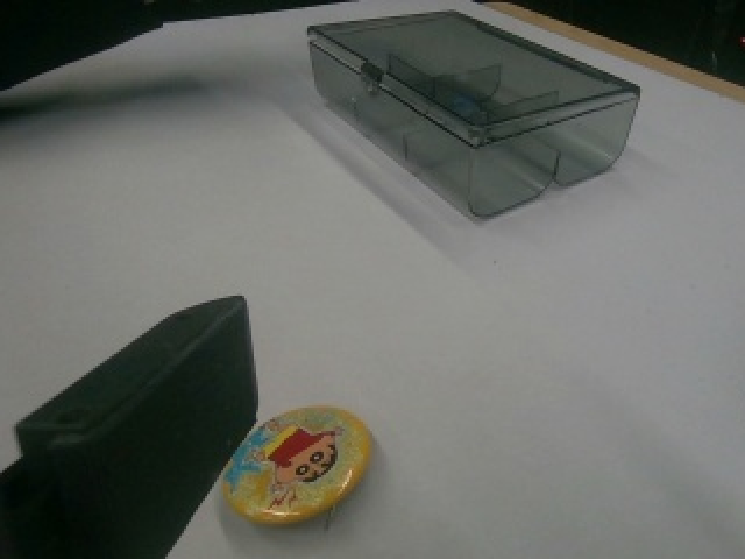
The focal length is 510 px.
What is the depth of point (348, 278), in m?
0.227
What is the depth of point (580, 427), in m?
0.174
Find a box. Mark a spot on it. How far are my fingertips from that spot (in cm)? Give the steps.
Where the fingertips would meet: at (486, 308), depth ≈ 11.2 cm
Box: at (499, 119), depth ≈ 23.7 cm
Forward = object depth − fingertip depth = 23.7 − 11.2 = 12.5 cm
Right of the fingertips ≈ 1.6 cm
Down from the fingertips ≈ -8.1 cm
Total distance = √(forward² + right² + down²) = √(12.5² + 1.6² + (-8.1)²) = 15.0 cm
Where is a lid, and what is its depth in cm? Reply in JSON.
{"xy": [483, 80], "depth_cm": 37.0}
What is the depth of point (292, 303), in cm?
21.2
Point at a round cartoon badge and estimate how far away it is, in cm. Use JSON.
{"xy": [296, 464], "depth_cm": 14.7}
